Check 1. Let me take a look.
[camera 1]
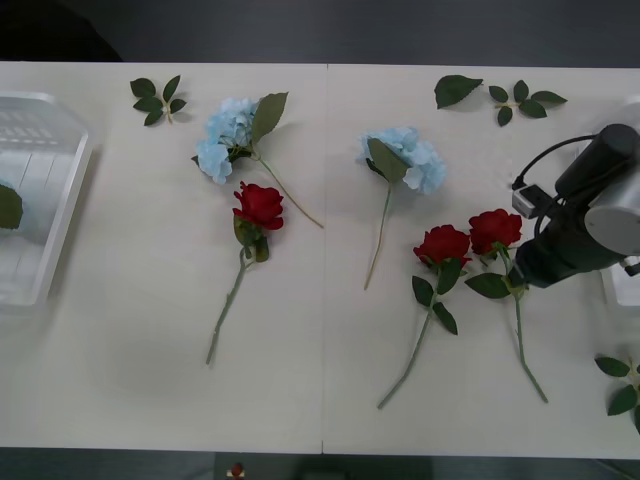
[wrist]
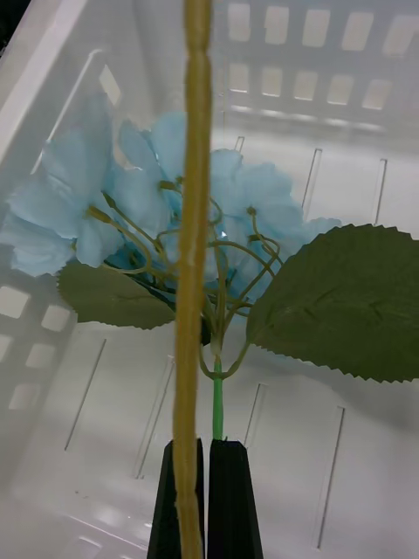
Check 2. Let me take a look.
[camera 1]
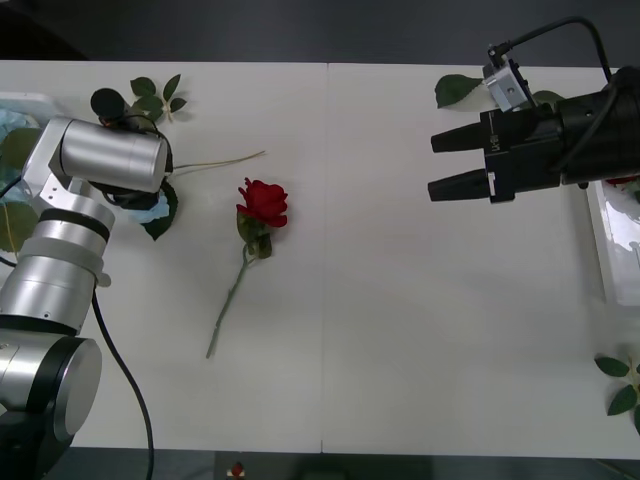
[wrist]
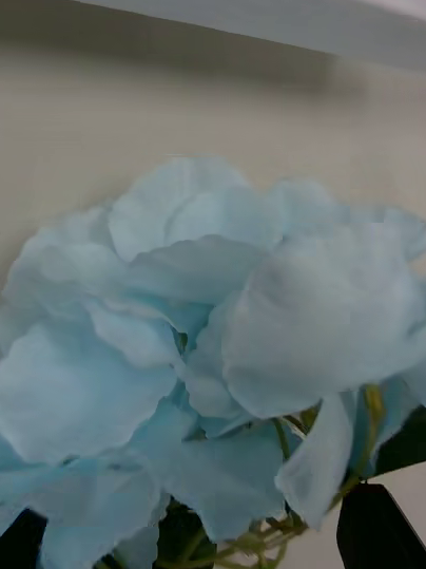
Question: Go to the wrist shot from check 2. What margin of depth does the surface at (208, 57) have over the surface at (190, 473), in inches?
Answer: 1.4

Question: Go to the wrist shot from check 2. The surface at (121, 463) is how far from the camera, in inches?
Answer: 3.7

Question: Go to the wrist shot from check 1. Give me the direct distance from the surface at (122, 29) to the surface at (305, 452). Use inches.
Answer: 11.6

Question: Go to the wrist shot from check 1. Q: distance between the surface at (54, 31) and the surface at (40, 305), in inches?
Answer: 6.2

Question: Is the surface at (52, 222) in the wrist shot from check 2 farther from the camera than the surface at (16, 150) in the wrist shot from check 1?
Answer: No.

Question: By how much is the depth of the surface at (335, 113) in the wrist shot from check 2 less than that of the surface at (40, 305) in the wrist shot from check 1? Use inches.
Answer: 2.2

